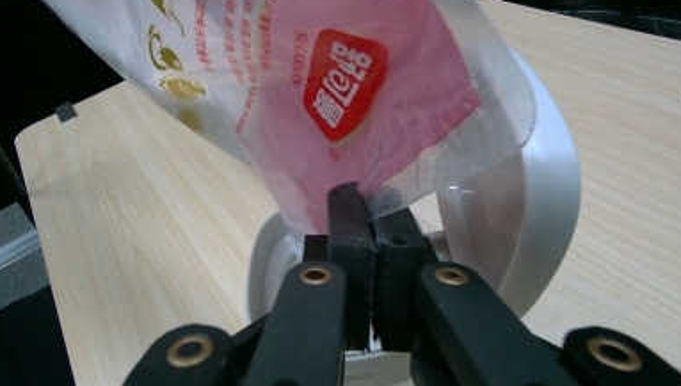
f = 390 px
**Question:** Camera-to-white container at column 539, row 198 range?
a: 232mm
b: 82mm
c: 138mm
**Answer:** b

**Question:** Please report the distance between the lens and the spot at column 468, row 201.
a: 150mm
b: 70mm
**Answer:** a

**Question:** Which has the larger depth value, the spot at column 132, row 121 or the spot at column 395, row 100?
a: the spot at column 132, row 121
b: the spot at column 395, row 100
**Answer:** a

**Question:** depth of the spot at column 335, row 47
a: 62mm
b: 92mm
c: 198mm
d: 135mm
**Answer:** b

